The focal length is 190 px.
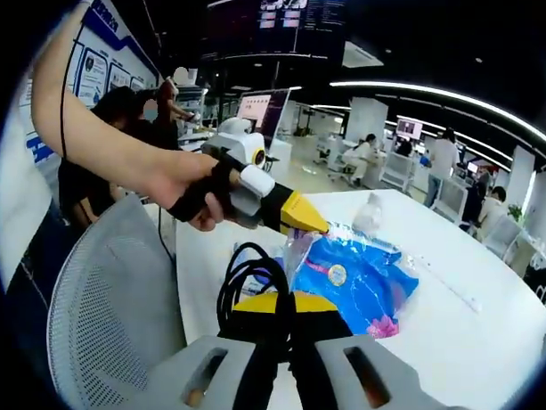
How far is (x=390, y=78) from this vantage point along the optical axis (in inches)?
116.69

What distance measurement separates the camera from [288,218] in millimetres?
174

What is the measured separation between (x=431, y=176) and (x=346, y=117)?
3909 millimetres

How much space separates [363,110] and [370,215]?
18.822 ft

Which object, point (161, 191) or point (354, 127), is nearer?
point (161, 191)

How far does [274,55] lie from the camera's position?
0.516 metres

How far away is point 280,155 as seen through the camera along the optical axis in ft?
6.752

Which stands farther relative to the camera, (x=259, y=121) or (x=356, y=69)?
(x=356, y=69)

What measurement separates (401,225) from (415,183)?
196.34 inches

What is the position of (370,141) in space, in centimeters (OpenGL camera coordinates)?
(178.7, 119.0, -299.0)

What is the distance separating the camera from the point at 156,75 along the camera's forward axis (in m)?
3.198

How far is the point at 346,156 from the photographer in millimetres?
3293

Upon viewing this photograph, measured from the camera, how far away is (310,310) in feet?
0.274

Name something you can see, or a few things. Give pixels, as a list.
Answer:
- white table (471, 348)
- coiled black cable (281, 279)
- blue packet (360, 277)
- clear bottle (369, 213)
- grey mesh chair (106, 322)

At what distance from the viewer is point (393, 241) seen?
0.488m

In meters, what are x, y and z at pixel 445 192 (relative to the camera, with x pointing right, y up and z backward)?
(1.922, 0.151, -1.436)

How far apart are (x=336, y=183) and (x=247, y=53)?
329.9cm

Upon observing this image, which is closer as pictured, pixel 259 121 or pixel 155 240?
pixel 155 240
